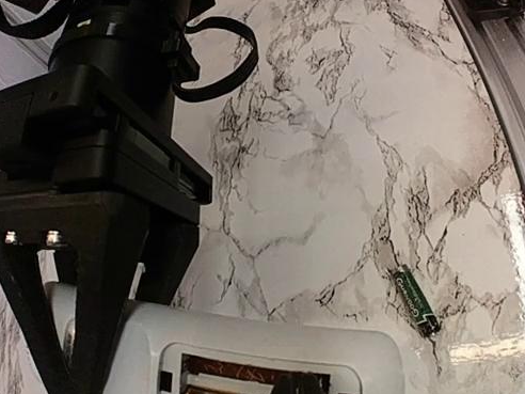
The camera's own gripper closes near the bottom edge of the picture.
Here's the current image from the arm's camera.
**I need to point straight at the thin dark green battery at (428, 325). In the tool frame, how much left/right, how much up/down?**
Right by 6.9 centimetres, down by 4.3 centimetres.

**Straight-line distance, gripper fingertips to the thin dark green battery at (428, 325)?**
Roughly 10.6 centimetres.

